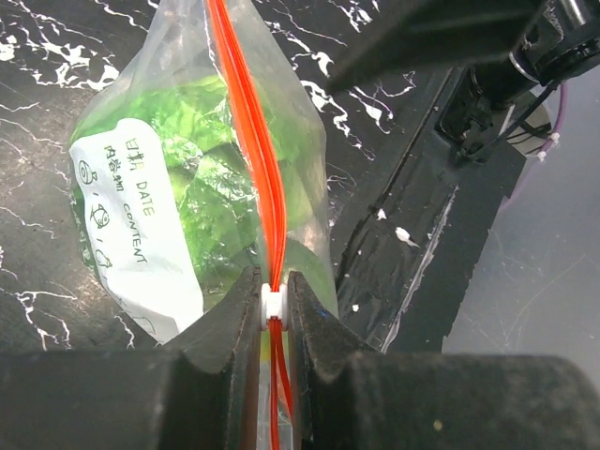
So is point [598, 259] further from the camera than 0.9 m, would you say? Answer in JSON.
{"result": false}
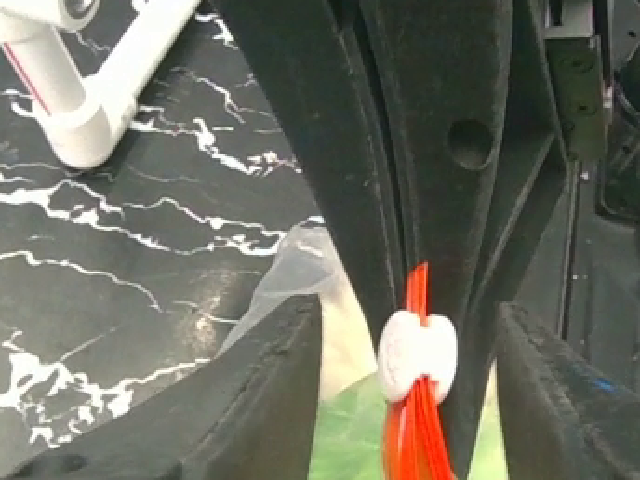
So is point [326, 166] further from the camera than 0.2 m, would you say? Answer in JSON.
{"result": false}
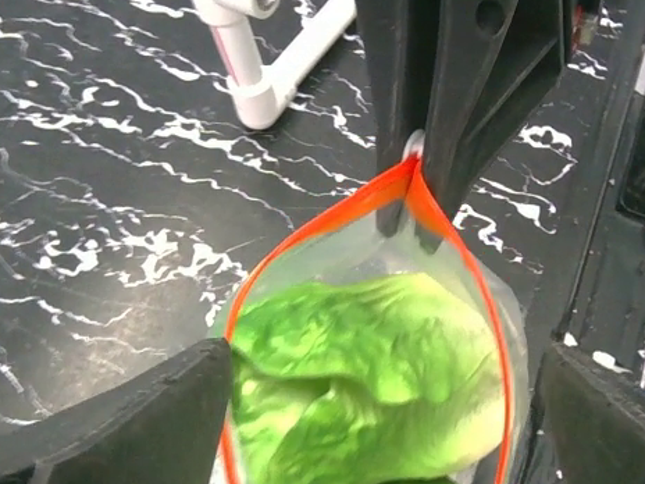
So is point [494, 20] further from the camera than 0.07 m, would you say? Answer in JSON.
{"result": true}
